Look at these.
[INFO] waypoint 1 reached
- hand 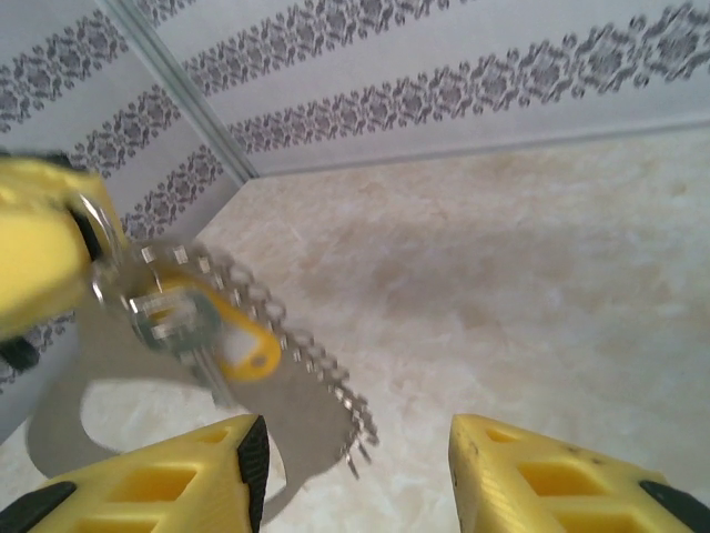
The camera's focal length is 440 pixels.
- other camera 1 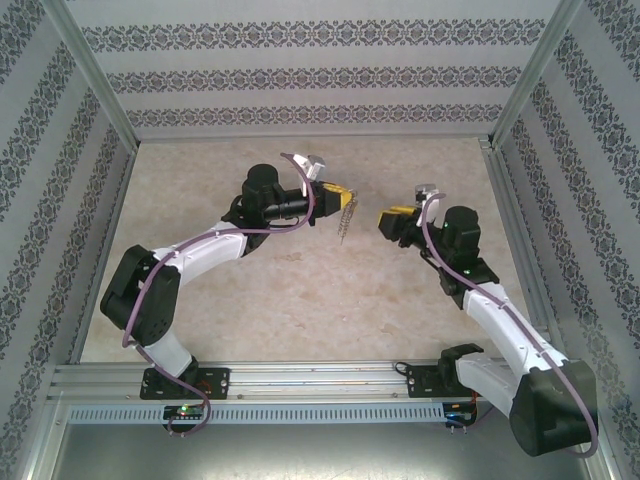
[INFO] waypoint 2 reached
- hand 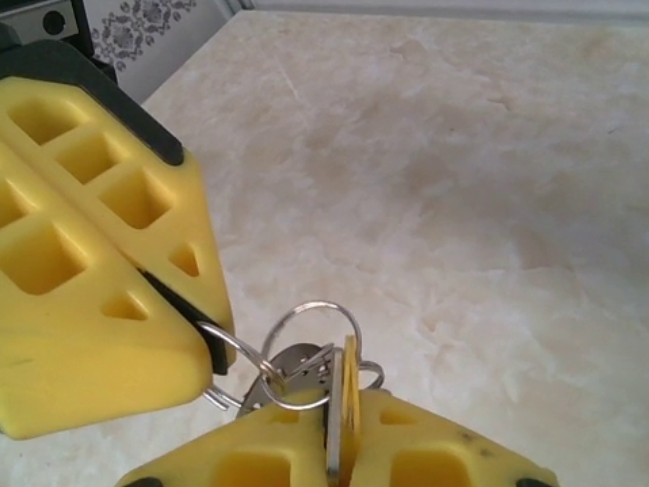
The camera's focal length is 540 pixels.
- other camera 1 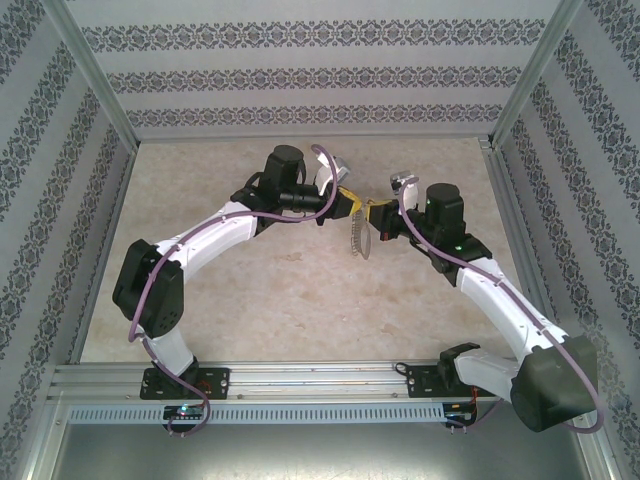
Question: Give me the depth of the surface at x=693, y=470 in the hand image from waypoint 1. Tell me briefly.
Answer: Estimated at 240 millimetres.

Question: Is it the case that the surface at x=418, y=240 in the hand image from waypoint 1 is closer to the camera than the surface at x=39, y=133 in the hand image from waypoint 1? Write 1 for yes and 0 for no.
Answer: 1

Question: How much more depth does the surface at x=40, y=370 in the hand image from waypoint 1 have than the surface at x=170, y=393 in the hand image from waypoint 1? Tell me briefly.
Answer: Close to 172 millimetres.

